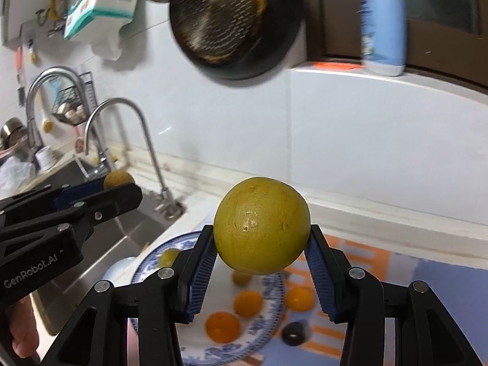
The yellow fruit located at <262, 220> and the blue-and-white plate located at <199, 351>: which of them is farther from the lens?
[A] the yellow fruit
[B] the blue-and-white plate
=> B
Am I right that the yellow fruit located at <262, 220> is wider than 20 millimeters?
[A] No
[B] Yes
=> B
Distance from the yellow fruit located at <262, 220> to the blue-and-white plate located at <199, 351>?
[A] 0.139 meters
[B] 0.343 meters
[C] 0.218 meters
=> C
